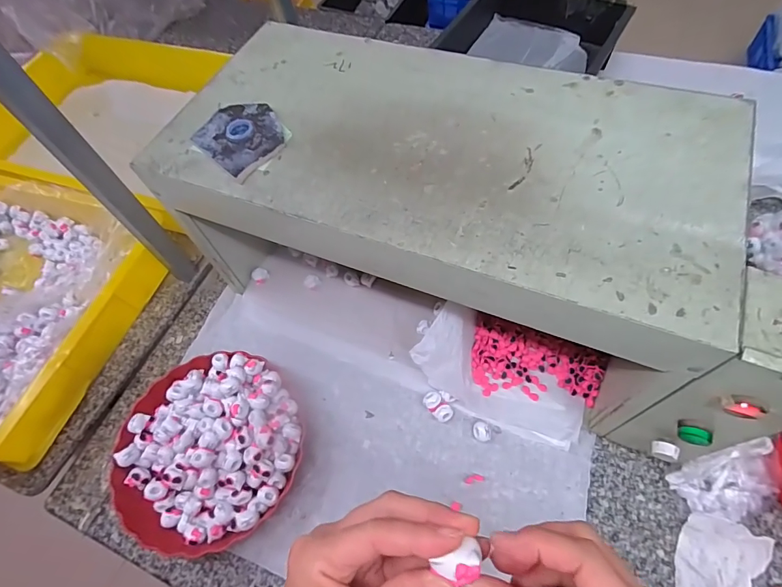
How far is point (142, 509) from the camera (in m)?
0.512
